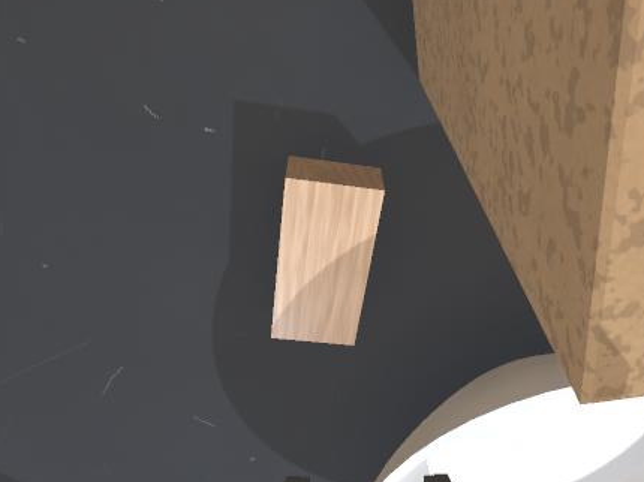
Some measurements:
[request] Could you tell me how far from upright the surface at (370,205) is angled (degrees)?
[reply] approx. 90 degrees
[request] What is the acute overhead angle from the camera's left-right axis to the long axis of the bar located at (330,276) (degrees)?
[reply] approx. 83 degrees
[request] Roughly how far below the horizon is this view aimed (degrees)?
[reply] approx. 60 degrees
